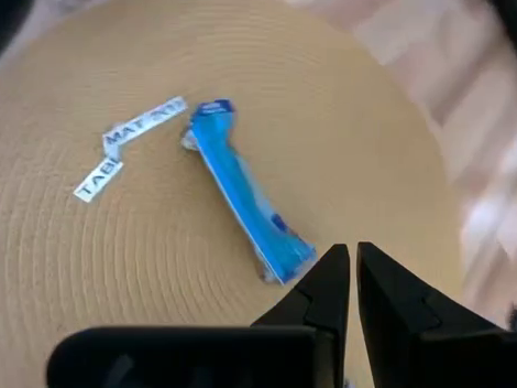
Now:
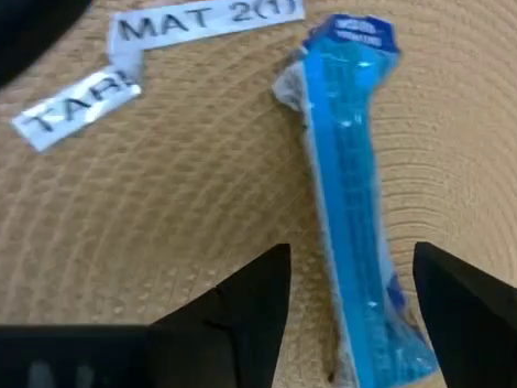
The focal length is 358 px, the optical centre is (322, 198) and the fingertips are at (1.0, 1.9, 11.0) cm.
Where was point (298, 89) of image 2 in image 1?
[193, 141]
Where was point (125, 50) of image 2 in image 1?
[111, 148]
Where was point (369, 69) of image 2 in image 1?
[223, 123]
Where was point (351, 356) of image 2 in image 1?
[261, 253]
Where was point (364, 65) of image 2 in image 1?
[220, 122]
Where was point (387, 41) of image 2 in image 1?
[228, 108]
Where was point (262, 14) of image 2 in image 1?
[167, 113]
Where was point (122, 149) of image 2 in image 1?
[124, 192]
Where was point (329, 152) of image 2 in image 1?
[216, 164]
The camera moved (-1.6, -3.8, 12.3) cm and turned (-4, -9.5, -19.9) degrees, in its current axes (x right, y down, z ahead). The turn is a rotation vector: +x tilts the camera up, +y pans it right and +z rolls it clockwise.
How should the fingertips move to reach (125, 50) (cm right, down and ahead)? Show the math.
Same point in image 1: (111, 148)
Lens distortion: small
Without the rotation = (111, 148) rotated by (4, 9.5, 19.9) degrees = (212, 72)
Disparity in x = 212 - 125 = 87 px
Pixels from centre = 212 - 322 = -110 px
Depth = (focal length * move right - pixels from centre * move ahead) / disparity = (358 * (-1.6) - (-110) * 12.3) / 87 = (-572.8 - (-1353)) / 87 = 780.2 / 87 = 9.0 cm
Right of the camera = (x - centre x) * depth / focal length = (125 - 322) * 9.0 / 358 = -5.0 cm
Down from the camera = (y - centre y) * depth / focal length = (50 - 198) * 9.0 / 358 = -3.7 cm
Offset = (right, down, depth) - fingertips = (-5.0, -3.7, 9.0) - (1.0, 1.9, 11.0) = (-6.0, -5.6, -2.0) cm
Between the fingers? no
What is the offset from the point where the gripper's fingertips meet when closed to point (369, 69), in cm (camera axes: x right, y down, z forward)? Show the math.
Same point in image 1: (223, 123)
Lens distortion: small
Without the rotation = (223, 123) rotated by (4, 9.5, 19.9) degrees = (317, 80)
Disparity in x = 317 - 369 = -52 px
Pixels from centre = 317 - 322 = -5 px
Depth = (focal length * move right - pixels from centre * move ahead) / disparity = (358 * (-1.6) - (-5) * 12.3) / (-52) = (-572.8 - (-61.5)) / (-52) = -511.3 / (-52) = 9.8 cm
Right of the camera = (x - centre x) * depth / focal length = (369 - 322) * 9.8 / 358 = 1.3 cm
Down from the camera = (y - centre y) * depth / focal length = (69 - 198) * 9.8 / 358 = -3.5 cm
Offset = (right, down, depth) - fingertips = (1.3, -3.5, 9.8) - (1.0, 1.9, 11.0) = (0.3, -5.4, -1.2) cm
Between the fingers? no
